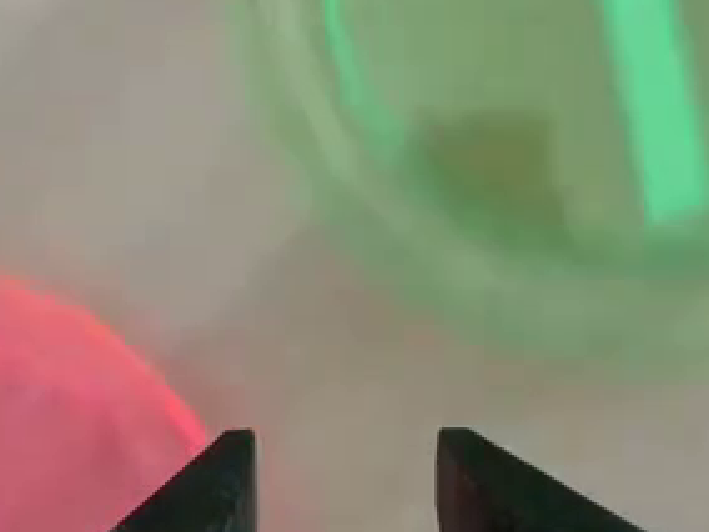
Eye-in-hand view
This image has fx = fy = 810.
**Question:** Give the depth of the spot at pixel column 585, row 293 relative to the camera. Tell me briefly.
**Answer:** Approximately 7.1 inches.

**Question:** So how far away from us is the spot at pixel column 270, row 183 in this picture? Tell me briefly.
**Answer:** 7.1 inches.

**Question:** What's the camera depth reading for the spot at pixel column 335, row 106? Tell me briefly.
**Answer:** About 7.1 inches.

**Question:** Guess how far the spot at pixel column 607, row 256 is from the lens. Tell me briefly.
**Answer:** About 7.0 inches.

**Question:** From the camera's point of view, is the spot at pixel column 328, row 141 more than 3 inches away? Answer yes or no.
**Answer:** yes

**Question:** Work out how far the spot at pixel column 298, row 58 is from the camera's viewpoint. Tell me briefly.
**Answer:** Maybe 7.0 inches.

